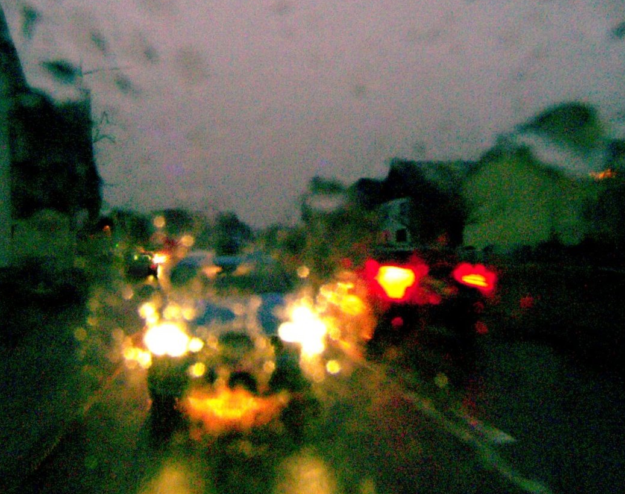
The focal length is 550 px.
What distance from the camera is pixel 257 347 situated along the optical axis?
510 centimetres

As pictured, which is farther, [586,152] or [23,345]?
[586,152]

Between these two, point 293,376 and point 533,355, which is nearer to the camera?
point 293,376

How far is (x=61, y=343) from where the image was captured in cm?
964

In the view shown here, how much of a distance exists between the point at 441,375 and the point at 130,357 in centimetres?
497

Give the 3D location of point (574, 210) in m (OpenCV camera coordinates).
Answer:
(16.92, -2.33, 38.43)

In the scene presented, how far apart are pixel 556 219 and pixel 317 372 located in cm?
3700

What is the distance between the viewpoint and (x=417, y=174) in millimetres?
57919

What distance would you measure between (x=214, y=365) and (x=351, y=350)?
175 inches

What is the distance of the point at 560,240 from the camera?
130 ft

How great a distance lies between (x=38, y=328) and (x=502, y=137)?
38.7m

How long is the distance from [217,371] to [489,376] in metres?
4.01

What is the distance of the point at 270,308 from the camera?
5.97 meters

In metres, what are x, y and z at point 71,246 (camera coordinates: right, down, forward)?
(-12.83, -0.05, 27.82)

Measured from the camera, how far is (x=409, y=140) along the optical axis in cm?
5701

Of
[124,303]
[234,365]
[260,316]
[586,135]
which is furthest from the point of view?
[586,135]

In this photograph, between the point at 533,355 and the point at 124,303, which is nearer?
the point at 533,355

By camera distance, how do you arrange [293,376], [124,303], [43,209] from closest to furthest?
[293,376] < [124,303] < [43,209]

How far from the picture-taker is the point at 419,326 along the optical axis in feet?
25.5

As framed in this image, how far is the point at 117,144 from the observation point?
1958cm

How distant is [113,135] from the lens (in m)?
19.5

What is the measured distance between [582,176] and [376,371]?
119 ft

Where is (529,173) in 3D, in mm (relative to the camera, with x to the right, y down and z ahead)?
(14947, -5129, 40766)
